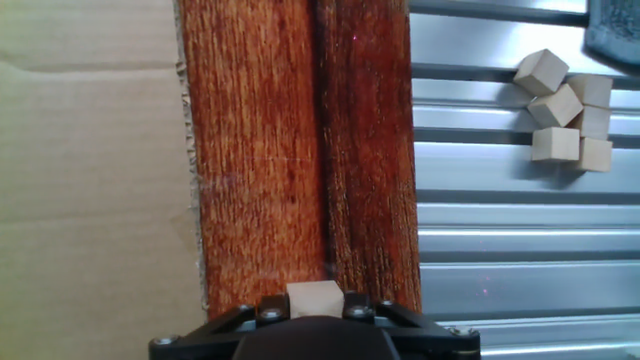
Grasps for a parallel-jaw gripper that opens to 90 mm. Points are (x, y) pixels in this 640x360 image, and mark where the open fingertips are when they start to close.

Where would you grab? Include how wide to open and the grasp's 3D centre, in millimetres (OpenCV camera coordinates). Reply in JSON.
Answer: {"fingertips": [[553, 183], [560, 50]], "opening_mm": 87, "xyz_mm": [154, -39, 299]}

